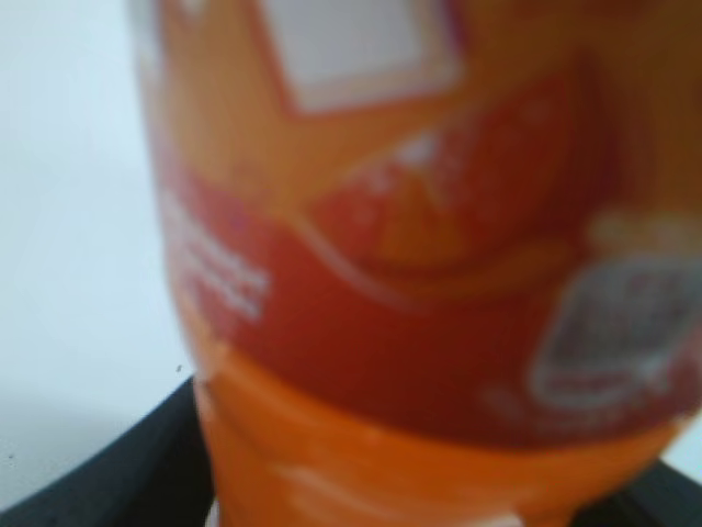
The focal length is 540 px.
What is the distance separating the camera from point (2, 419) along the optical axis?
0.15m
